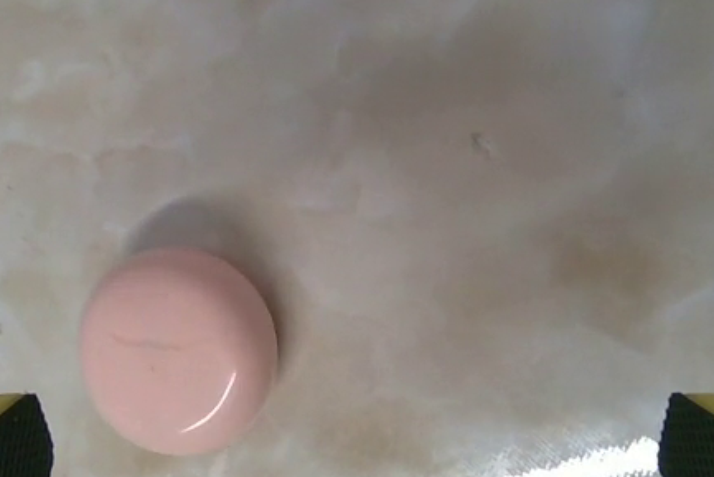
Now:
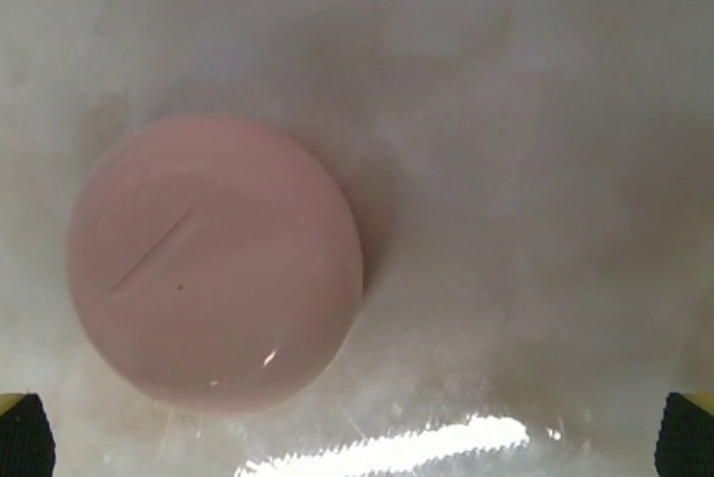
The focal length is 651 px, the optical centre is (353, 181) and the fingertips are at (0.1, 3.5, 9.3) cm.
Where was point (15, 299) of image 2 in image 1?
[39, 379]
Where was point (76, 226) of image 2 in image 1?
[82, 326]
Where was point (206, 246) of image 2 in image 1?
[171, 336]
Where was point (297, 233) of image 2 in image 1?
[233, 326]
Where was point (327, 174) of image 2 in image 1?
[252, 286]
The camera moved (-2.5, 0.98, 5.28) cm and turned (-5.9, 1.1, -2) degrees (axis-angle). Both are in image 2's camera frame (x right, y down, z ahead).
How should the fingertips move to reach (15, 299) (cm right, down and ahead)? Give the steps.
Same point in image 1: (39, 379)
Lens distortion: small, but the shift is too small to rely on once the turn is undone
Depth ≈ 13.1 cm
Right of the camera = (x − centre x) × depth ÷ focal length = (15 − 353) × 13.1 ÷ 651 = -6.8 cm
Down from the camera = (y − centre y) × depth ÷ focal length = (299 − 181) × 13.1 ÷ 651 = 2.4 cm
Offset = (right, down, depth) − fingertips = (-6.8, 2.4, 13.1) − (0.1, 3.5, 9.3) = (-6.9, -1.1, 3.8) cm
Is that point where the fingertips would close? no
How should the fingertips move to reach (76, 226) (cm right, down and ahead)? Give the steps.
Same point in image 1: (82, 326)
Lens distortion: small
Without the rotation = (82, 326) rotated by (5.9, -1.1, 2) degrees = (68, 248)
Shift in y = 248 − 226 = 22 px
Pixels from centre = 248 − 181 = 67 px
Depth = (focal length × move down − pixels from centre × move ahead) ÷ shift = (651 × 0.98 − 67 × 5.28) ÷ 22 = (637.98 − 353.76) ÷ 22 = 284.22 ÷ 22 = 12.9 cm
Right of the camera = (x − centre x) × depth ÷ focal length = (76 − 353) × 12.9 ÷ 651 = -5.5 cm
Down from the camera = (y − centre y) × depth ÷ focal length = (226 − 181) × 12.9 ÷ 651 = 0.9 cm
Offset = (right, down, depth) − fingertips = (-5.5, 0.9, 12.9) − (0.1, 3.5, 9.3) = (-5.6, -2.6, 3.6) cm
Is that point where the fingertips would close? no
